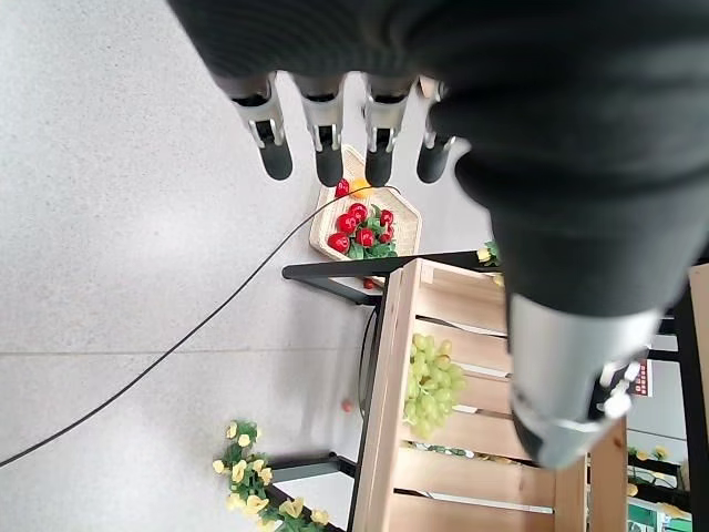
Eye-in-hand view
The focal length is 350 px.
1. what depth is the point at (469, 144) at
around 0.066 meters
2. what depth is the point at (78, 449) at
around 0.619 meters
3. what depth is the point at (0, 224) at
around 0.565 meters
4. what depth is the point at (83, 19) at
around 0.658 meters
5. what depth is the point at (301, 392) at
around 0.983 meters
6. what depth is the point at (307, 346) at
around 1.008 meters
